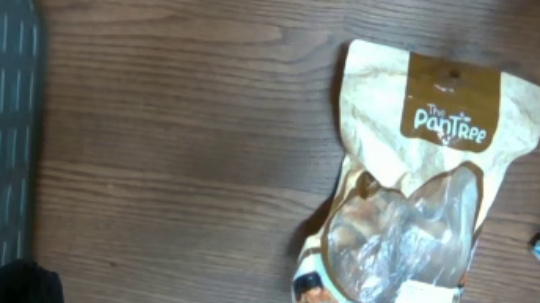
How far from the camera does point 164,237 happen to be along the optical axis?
0.408m

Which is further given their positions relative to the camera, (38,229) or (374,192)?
(38,229)

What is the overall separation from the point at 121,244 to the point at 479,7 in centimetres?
33.4

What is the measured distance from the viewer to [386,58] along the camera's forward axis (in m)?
0.359

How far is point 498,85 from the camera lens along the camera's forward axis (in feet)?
1.160

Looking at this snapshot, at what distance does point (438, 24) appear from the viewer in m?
0.382

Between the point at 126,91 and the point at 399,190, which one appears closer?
the point at 399,190

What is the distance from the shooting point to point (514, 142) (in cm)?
35.8

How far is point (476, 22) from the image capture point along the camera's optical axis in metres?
0.381

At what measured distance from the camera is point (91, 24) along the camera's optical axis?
1.286ft

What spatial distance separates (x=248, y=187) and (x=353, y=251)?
0.307ft

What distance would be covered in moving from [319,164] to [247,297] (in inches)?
4.68

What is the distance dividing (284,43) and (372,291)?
19.4cm

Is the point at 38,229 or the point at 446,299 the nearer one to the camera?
the point at 446,299

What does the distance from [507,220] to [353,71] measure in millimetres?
173

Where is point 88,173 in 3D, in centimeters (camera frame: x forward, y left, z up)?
(40.4, 14.0, -1.6)

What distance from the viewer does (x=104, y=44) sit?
1.291 ft

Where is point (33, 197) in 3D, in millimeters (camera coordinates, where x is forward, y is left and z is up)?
(406, 182, -34)

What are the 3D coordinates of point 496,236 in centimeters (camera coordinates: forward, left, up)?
(39.8, -17.9, -6.7)

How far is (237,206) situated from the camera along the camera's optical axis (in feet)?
1.321

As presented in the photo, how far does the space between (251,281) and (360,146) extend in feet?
0.451
